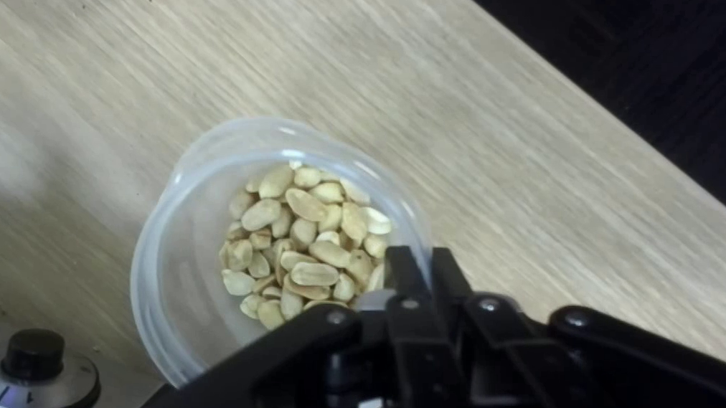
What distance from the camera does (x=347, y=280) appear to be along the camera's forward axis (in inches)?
7.53

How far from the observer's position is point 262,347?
106 millimetres

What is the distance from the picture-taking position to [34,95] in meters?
0.231

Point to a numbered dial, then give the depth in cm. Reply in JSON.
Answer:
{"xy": [32, 356], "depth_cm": 18.8}

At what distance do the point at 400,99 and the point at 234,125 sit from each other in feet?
0.227

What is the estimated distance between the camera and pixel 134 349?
24.5cm

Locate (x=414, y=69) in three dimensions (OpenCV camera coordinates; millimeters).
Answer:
(20, -53, 211)

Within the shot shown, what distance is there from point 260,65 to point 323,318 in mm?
134

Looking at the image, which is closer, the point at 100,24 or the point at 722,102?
the point at 100,24

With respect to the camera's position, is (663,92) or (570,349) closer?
(570,349)

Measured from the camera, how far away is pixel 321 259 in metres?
0.191

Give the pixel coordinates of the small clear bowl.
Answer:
[186,274]

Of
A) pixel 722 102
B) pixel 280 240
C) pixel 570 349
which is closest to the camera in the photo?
pixel 570 349

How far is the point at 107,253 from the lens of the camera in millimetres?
239

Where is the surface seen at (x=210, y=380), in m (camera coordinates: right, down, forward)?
(-0.028, 0.033, 0.095)

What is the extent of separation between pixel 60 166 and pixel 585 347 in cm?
22.6

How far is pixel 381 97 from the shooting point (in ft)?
0.701

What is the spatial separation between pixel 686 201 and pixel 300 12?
16.4 centimetres

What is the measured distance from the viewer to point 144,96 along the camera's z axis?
0.225m
